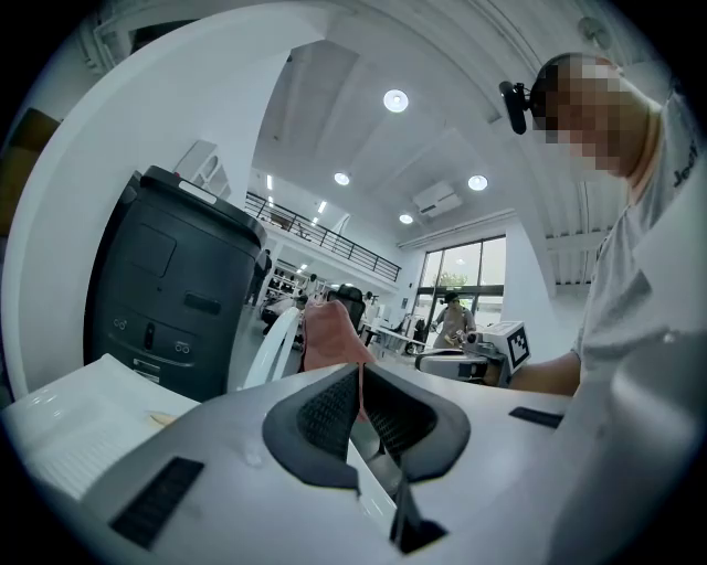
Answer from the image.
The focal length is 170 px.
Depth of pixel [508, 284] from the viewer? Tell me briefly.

In camera coordinates, pixel [508, 284] has a depth of 10.9 feet.

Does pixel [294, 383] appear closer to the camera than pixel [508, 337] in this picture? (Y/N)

Y

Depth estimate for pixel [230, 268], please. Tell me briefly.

The range from the camera to pixel [230, 268] is 1.6 feet.

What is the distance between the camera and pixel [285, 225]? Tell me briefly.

Pixel [285, 225] has a depth from the camera of 18.6 feet.

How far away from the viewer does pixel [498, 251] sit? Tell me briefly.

The depth of pixel [498, 251] is 13.5 feet.

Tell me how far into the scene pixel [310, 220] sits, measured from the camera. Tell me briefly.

The photo places pixel [310, 220] at a depth of 20.7 feet.

